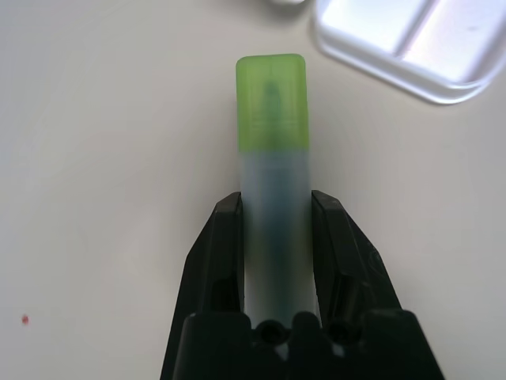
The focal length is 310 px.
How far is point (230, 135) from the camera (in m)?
0.163
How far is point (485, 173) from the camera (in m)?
0.136
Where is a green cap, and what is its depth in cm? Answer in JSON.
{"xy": [271, 81], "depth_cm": 10.4}
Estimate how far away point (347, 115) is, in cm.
15.1
